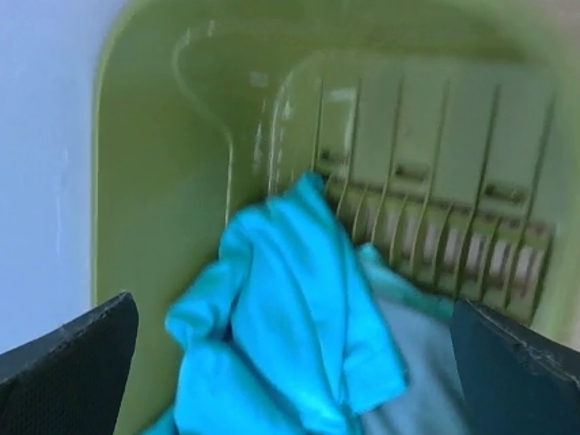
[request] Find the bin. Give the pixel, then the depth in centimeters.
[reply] (167, 87), 33 cm
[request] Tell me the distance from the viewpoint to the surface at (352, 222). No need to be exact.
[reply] About 38 cm from the camera.
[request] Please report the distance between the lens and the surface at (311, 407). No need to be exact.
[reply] Maybe 34 cm.
